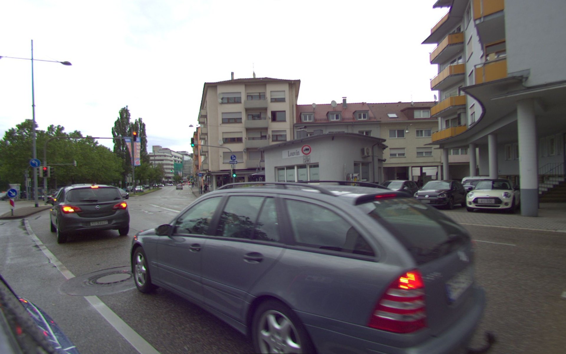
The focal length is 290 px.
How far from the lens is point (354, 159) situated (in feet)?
62.2

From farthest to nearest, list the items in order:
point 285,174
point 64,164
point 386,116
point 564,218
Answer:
point 64,164, point 386,116, point 285,174, point 564,218

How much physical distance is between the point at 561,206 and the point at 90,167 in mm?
76939

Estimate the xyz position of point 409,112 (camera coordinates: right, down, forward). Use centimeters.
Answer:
(1980, -938, 4454)

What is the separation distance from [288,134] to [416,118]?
1972cm

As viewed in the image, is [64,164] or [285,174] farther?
[64,164]

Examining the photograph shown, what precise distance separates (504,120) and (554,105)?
12.4 ft

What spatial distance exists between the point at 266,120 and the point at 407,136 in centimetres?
2100

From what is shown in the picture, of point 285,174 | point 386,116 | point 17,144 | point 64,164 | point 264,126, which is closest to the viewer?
point 285,174

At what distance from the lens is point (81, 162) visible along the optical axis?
6469 cm

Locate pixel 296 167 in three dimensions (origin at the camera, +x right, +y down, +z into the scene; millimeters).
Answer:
(1309, -587, 21262)

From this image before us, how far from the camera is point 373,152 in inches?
825

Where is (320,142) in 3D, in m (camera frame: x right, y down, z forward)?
(2.66, -2.05, 18.68)

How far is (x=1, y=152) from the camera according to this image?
46370mm

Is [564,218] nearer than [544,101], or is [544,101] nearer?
[564,218]

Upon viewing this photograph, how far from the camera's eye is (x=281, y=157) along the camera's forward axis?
2242cm

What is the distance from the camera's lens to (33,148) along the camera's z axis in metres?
49.2

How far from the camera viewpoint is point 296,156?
68.5 feet

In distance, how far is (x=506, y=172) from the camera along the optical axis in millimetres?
26705

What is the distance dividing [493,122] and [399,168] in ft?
99.3

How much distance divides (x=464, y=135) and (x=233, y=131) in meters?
29.3

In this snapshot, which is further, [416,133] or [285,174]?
[416,133]

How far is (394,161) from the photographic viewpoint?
43.7 meters
